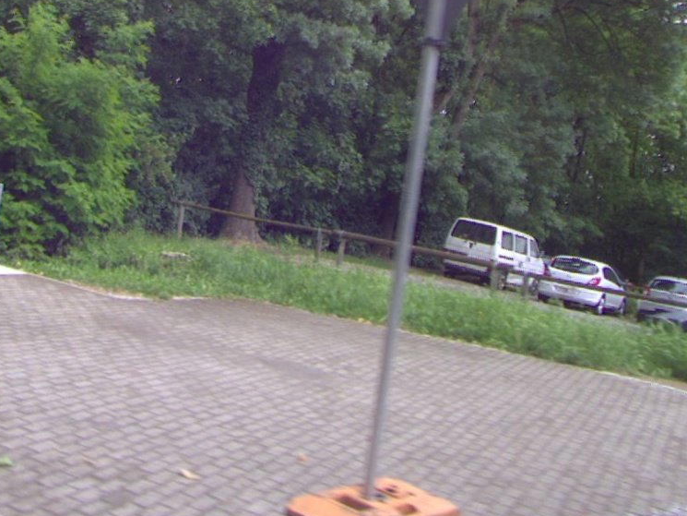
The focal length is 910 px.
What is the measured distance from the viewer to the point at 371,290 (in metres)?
13.3

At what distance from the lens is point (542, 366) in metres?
10.7

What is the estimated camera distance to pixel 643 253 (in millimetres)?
65159

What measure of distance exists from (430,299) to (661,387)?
3.26 m

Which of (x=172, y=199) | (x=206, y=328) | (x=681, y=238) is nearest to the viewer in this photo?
(x=206, y=328)

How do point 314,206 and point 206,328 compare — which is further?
point 314,206

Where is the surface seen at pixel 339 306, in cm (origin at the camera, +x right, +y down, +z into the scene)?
(-10, 62, 1281)

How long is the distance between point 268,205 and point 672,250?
46776 millimetres

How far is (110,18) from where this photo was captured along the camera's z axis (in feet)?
54.4

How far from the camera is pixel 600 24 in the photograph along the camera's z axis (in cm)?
3623

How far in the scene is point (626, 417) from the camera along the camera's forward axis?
29.2 feet

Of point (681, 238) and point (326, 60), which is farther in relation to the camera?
point (681, 238)

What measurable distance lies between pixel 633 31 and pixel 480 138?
6833 mm

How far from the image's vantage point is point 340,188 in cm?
2662

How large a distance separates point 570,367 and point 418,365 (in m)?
2.60

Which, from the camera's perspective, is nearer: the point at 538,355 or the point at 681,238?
the point at 538,355

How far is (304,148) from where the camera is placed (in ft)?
85.2

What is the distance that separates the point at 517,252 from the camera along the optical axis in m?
29.8

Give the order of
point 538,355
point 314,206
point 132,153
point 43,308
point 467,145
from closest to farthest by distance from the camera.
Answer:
point 43,308
point 538,355
point 132,153
point 314,206
point 467,145

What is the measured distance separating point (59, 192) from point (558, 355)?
8497mm

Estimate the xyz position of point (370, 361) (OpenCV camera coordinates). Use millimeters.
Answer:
(218, 940, 9089)

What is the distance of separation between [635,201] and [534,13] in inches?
1433

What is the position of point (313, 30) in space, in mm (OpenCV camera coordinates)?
(-687, -4831, 20132)
